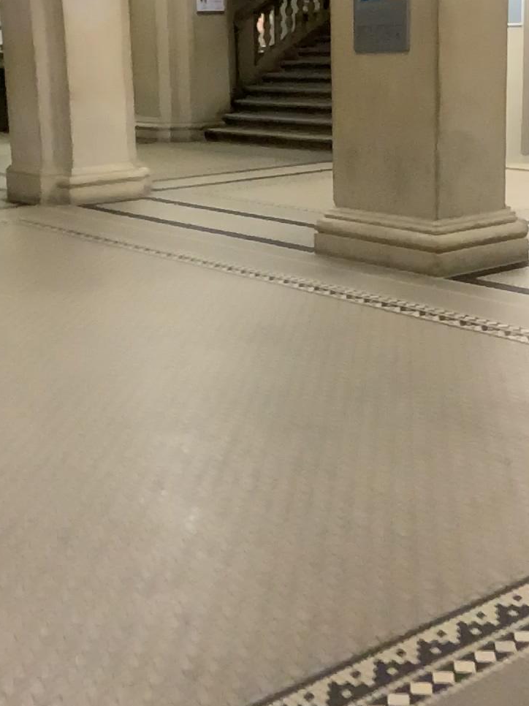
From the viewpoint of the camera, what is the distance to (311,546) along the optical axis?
2.98m

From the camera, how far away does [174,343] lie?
191 inches

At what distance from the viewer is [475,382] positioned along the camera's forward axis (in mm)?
4251

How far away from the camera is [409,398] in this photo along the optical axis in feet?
13.4

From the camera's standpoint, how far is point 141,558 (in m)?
2.94

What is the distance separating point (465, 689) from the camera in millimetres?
2344

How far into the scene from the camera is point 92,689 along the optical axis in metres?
2.37
